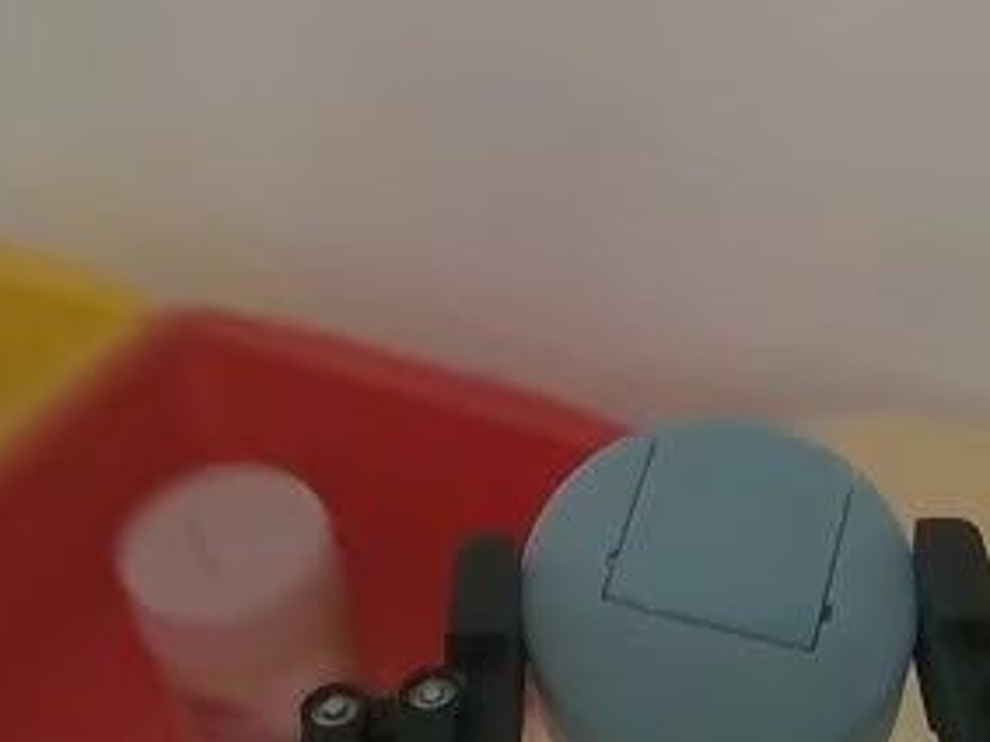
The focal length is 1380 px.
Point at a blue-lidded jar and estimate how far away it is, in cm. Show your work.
Position in the image: (718, 610)
Edge pixels: (530, 645), (911, 637)
Size in pixels = √((911 − 530)² + (645 − 637)²) = 381 px
Actual size ≈ 4.4 cm
Depth = focal length × actual size ÷ size in pixels = 1380 × 4.4 ÷ 381 = 15.9 cm
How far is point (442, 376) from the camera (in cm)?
43.6
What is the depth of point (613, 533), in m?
0.164
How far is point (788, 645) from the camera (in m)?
0.156
